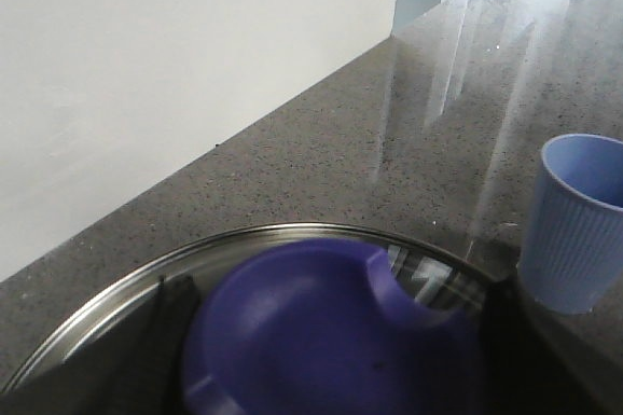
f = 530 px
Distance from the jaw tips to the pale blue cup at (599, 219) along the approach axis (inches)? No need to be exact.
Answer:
8 inches
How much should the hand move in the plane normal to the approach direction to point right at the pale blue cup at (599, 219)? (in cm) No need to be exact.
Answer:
Right: 16 centimetres / down: 7 centimetres
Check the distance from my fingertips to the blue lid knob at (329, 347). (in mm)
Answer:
7 millimetres
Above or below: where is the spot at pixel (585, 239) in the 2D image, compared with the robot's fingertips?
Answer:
Above
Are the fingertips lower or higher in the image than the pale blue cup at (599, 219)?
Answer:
Lower
